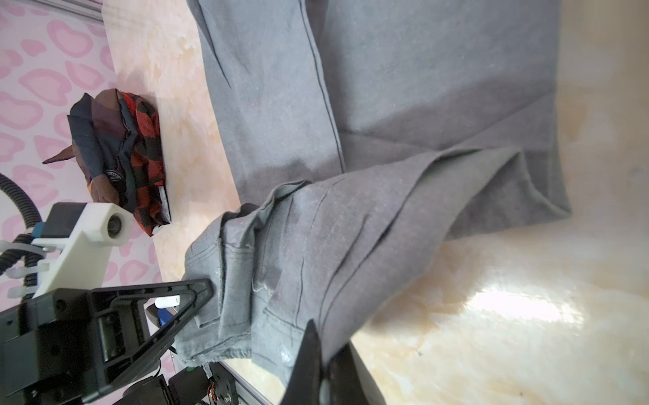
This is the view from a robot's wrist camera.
From the camera, how far is the point at (x=207, y=182)?
Close to 327 mm.

How far into the scene is the point at (x=427, y=388), counting from the camera?
I'd say 162 mm.

how far away is the point at (x=198, y=65) from the camera in this shot
285 mm from the camera.

